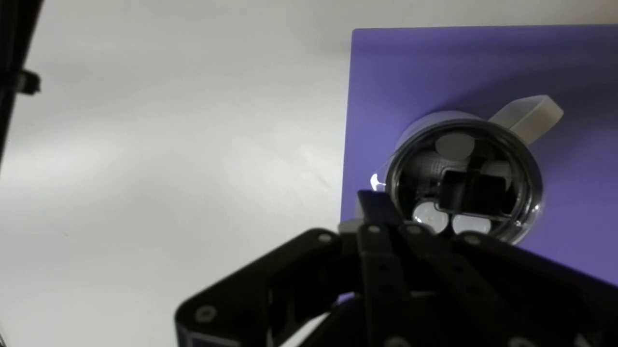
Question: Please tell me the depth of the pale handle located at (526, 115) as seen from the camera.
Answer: 20.3 cm.

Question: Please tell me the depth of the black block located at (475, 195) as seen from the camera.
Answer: 21.0 cm.

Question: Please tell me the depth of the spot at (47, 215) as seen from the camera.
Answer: 44.4 cm.

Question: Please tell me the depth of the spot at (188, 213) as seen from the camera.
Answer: 38.5 cm.

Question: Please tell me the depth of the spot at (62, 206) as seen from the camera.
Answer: 43.4 cm.

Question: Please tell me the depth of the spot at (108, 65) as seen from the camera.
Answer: 36.8 cm.

